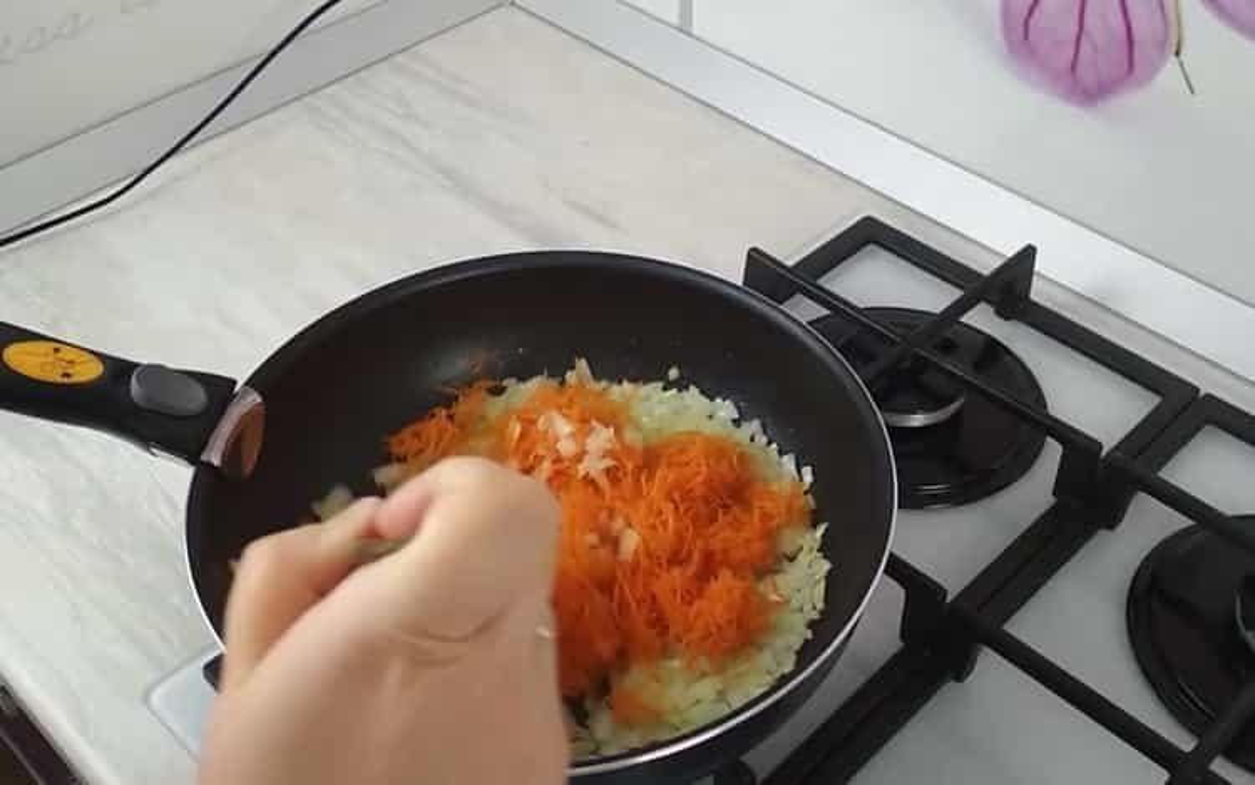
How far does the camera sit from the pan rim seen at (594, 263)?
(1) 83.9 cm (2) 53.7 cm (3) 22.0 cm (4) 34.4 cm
1
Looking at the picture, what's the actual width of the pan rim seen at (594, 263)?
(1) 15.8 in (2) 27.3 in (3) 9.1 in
3
